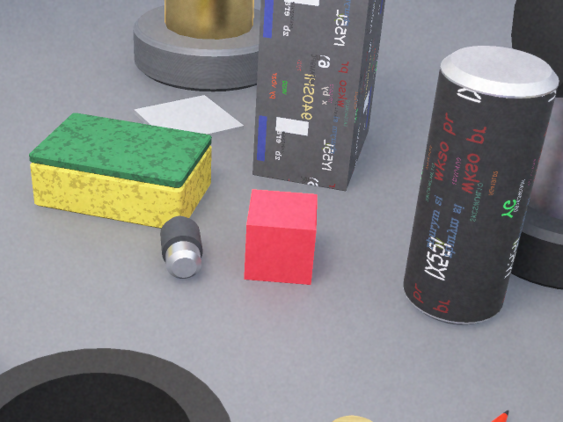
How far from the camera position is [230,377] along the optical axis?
0.39 m

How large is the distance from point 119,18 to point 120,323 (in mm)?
449

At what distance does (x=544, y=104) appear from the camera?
373 mm

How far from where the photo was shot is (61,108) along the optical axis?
625 mm

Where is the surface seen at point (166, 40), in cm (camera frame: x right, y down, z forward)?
(-9.0, -13.4, 66.0)

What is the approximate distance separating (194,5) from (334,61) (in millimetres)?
193

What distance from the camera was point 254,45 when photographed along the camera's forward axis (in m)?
0.66

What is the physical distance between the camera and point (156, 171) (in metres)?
0.48

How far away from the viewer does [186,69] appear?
0.65 meters

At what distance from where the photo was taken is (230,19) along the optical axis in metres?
0.66

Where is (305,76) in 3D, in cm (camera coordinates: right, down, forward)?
(1.5, -8.1, 51.2)

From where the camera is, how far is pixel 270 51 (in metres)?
0.51

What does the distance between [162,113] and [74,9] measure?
0.834 feet

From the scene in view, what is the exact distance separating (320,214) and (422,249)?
10.9 centimetres

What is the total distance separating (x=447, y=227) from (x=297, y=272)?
0.09 m

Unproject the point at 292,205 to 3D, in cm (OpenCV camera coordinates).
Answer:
(0.6, -0.3, 45.8)

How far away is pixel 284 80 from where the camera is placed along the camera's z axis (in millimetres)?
516
